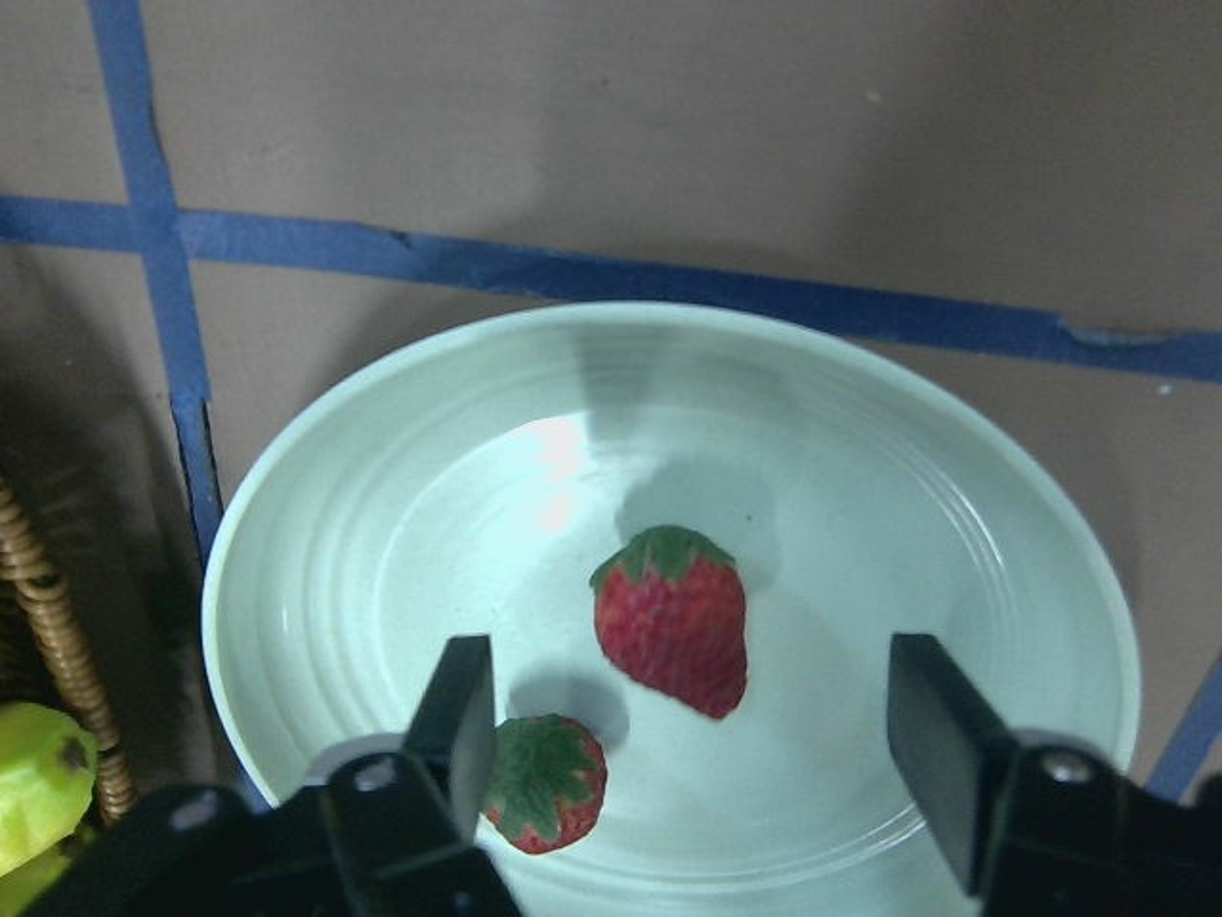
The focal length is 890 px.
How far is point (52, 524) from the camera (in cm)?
21.7
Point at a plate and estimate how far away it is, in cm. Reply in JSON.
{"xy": [447, 495], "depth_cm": 18.8}
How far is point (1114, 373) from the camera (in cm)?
16.7
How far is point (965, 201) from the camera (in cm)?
15.5
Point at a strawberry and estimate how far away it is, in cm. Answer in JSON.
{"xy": [669, 591], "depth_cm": 17.7}
